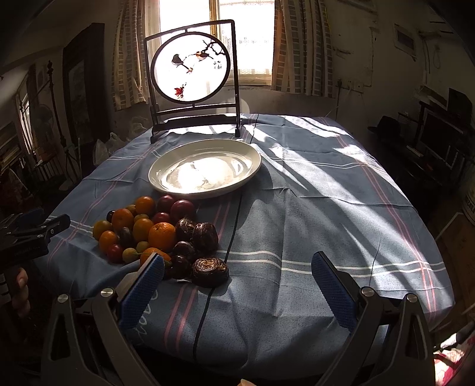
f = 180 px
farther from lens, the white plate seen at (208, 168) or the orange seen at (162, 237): white plate
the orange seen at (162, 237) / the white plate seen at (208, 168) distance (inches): 9
